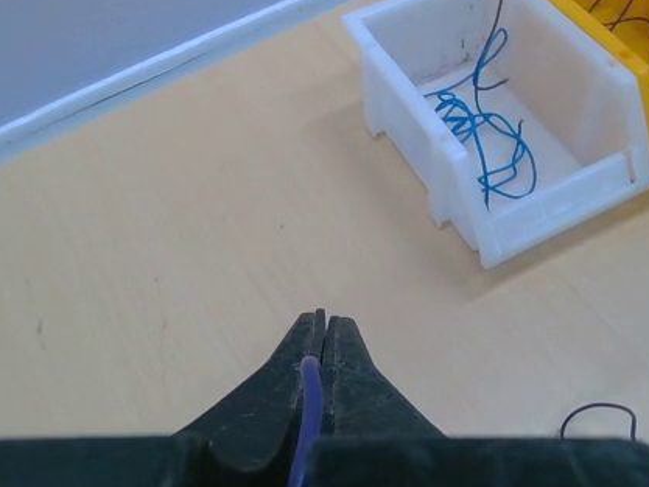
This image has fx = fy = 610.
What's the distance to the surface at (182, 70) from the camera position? 52 cm
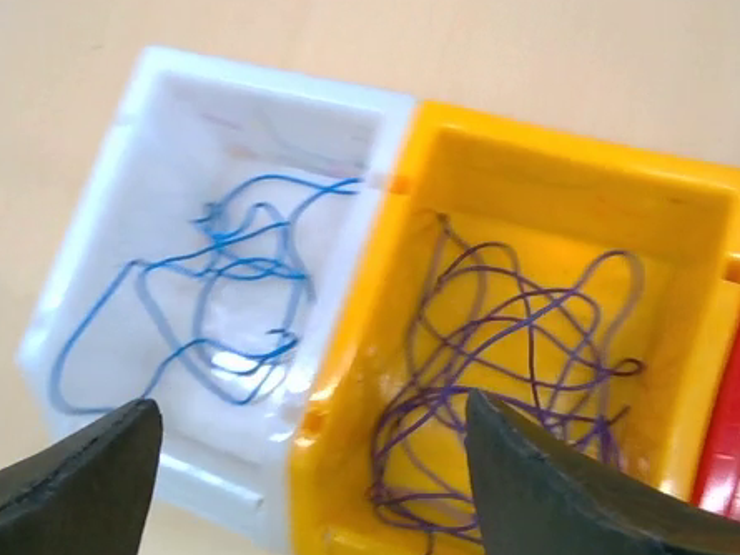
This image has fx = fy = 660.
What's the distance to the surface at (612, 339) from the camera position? 28 cm
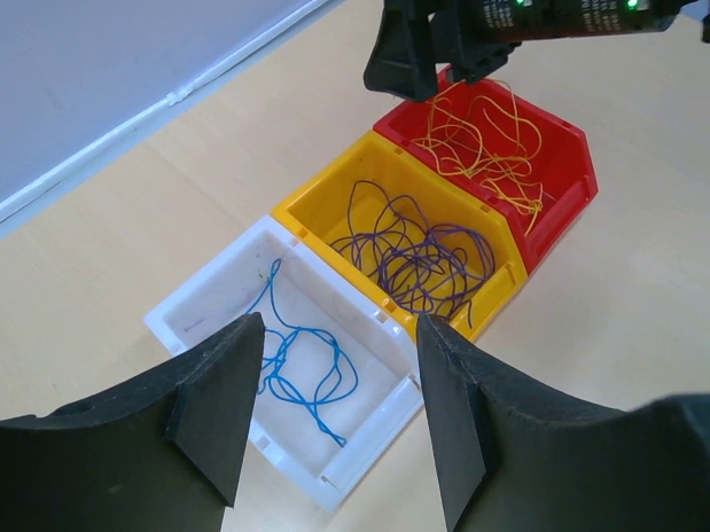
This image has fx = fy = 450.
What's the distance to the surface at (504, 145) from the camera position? 44 cm
